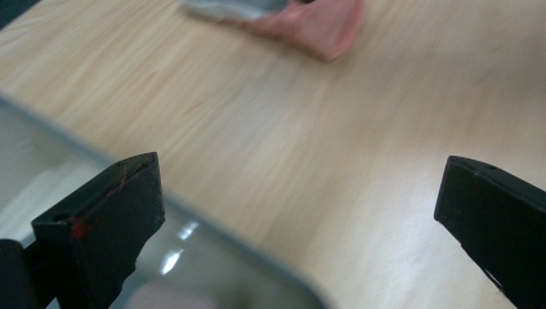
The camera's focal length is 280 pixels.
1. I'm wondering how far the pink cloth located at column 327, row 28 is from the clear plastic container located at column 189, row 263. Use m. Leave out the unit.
0.228
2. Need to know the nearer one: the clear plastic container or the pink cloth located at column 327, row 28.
clear plastic container
